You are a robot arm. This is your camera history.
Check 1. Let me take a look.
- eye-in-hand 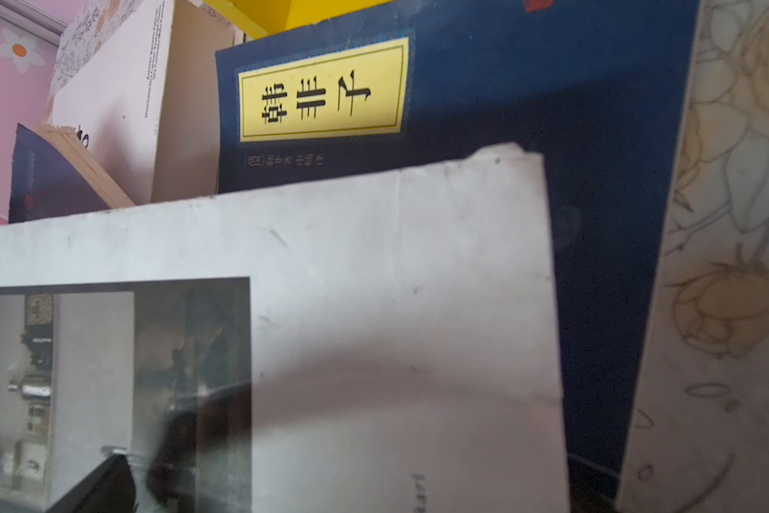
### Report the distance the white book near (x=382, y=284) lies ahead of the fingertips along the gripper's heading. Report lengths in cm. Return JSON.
{"answer_cm": 1.1}

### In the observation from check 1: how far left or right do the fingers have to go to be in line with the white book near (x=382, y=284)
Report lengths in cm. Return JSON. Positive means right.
{"right_cm": 1.2}

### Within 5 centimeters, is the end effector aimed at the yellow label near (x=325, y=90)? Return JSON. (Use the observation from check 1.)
{"answer": false}

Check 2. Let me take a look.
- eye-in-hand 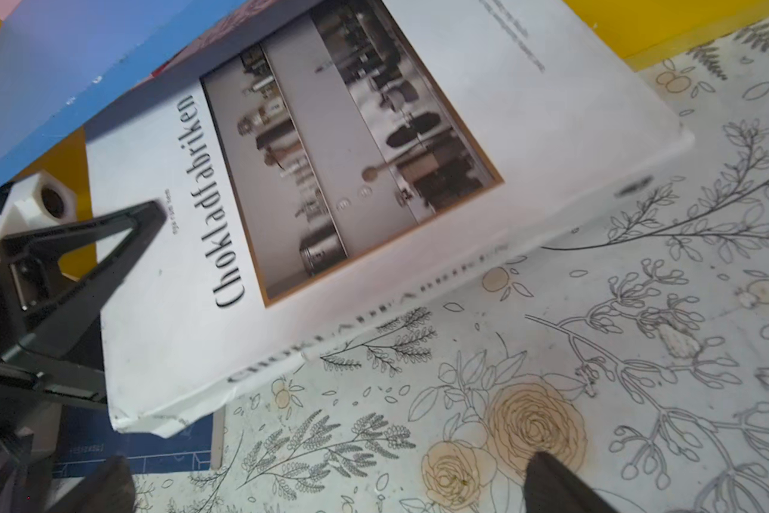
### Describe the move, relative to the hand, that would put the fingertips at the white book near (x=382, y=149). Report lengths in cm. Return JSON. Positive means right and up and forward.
{"right_cm": 2.4, "up_cm": 4.7, "forward_cm": 10.5}

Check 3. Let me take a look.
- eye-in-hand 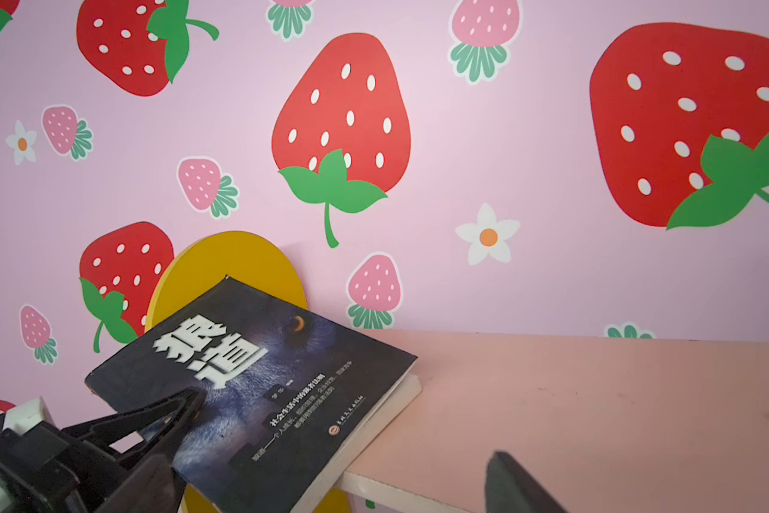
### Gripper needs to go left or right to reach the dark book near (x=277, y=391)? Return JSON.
{"answer": "left"}

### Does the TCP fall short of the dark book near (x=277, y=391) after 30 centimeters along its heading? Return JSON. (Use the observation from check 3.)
{"answer": false}

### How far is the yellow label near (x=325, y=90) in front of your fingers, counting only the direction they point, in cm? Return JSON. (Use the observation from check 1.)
{"answer_cm": 10.8}

